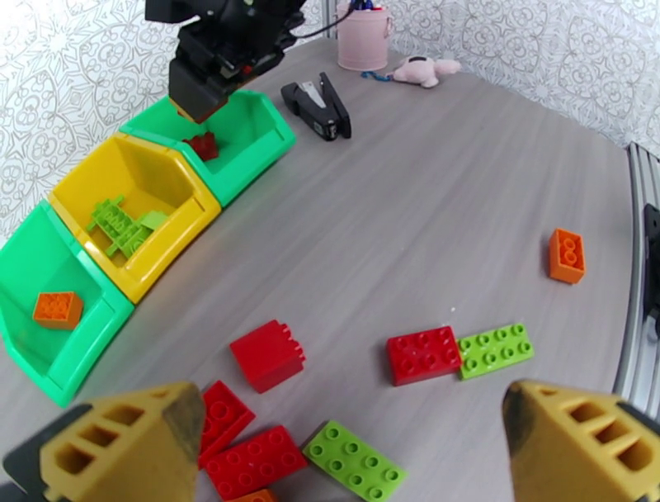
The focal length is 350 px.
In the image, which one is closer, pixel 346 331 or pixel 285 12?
pixel 285 12

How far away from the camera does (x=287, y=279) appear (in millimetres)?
287

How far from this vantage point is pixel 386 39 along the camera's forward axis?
52.8cm

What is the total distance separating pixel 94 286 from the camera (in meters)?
0.28

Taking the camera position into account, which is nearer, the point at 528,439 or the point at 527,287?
the point at 528,439

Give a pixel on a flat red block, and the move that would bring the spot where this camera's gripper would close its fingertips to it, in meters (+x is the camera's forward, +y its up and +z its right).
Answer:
[423,355], offset (0.134, -0.031, 0.052)

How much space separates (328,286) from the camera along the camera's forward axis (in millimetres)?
281

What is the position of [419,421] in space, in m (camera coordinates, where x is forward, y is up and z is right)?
(0.209, -0.125, 0.051)

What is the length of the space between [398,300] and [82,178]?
14.11 inches

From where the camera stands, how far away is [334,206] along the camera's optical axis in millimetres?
340

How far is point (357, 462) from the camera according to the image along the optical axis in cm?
18.4

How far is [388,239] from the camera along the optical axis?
312 mm

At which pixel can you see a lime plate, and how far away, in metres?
(355, 461), 0.184 metres

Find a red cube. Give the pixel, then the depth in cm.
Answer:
(266,355), 21.4 cm

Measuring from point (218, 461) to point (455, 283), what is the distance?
232mm

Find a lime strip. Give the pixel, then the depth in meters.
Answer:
(496,349), 0.232 meters

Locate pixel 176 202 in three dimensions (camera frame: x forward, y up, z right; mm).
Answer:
(330, 39, -177)

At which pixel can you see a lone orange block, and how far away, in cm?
(567, 253), 27.1 cm

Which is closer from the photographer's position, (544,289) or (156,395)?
(156,395)

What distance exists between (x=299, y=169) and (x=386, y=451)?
296 mm

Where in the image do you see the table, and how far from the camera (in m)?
[429, 206], 0.337 m

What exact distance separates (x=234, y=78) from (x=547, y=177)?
36.9 cm

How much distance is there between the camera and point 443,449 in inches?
7.64
